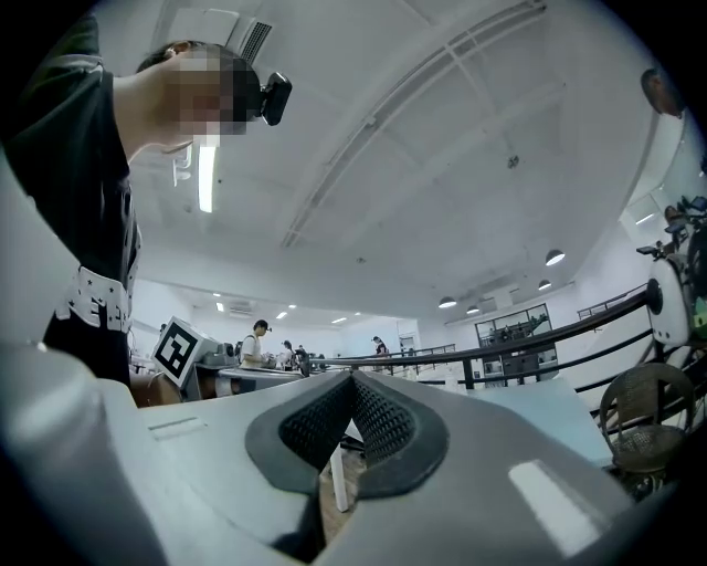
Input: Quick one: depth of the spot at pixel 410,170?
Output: About 238.6cm from the camera.
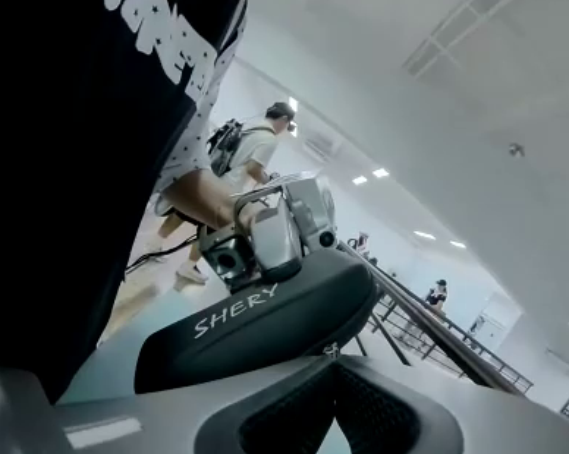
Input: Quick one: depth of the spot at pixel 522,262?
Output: About 256.2cm from the camera.
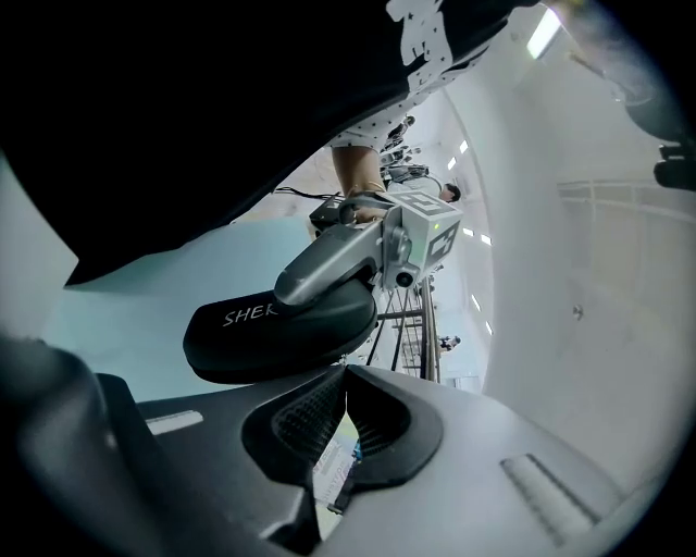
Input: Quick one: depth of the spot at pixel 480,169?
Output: About 183.5cm from the camera.
